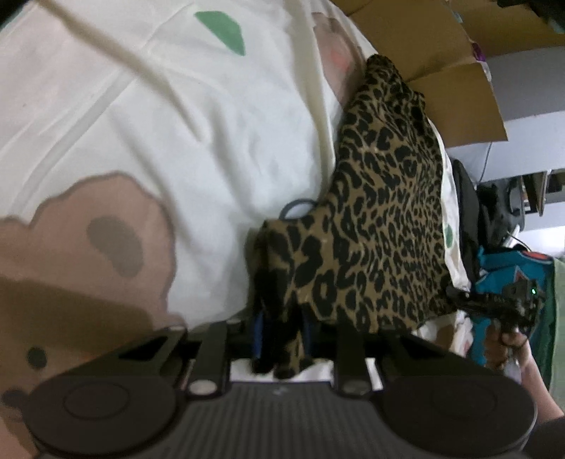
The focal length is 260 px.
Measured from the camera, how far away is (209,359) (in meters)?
0.07

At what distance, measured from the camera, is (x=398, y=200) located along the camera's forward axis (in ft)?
0.95

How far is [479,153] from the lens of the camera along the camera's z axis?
570 mm

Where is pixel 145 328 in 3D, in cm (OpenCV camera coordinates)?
(-7.2, 4.3, 12.1)

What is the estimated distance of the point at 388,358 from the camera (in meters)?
0.07

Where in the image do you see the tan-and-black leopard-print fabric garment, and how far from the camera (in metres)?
[381, 219], 0.263 metres

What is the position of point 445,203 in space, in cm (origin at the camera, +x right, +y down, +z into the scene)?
(35.4, -9.4, 48.3)

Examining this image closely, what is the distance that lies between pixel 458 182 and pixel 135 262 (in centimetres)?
73.0

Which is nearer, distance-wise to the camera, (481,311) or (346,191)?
(346,191)

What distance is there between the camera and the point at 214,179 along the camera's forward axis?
155 mm

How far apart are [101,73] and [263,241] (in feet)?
0.48

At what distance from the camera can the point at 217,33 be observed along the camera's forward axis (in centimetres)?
15.5

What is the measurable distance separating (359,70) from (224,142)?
10.97 inches

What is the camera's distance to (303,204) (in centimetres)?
20.0

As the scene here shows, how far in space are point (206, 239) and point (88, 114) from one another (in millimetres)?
103

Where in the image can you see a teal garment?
(512, 268)

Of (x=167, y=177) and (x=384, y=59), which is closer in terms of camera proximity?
(x=167, y=177)

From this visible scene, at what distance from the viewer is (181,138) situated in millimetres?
141

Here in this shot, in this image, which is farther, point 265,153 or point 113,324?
point 265,153
